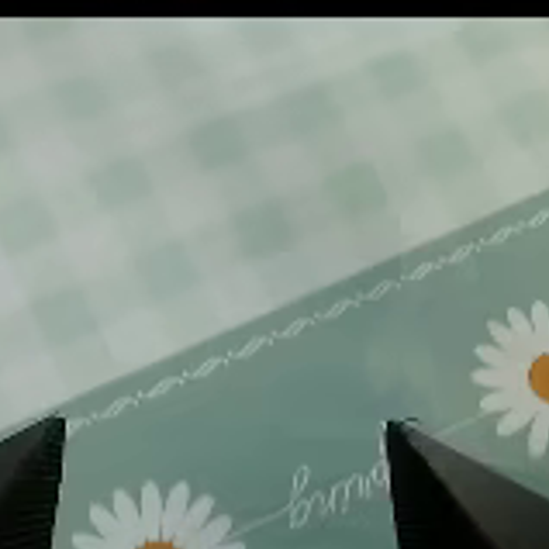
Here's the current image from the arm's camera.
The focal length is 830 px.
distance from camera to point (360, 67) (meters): 0.672
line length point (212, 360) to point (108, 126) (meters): 0.198
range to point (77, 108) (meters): 0.632
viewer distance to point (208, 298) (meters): 0.595
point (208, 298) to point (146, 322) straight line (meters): 0.048
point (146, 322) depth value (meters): 0.584
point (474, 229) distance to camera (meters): 0.636
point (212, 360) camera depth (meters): 0.581
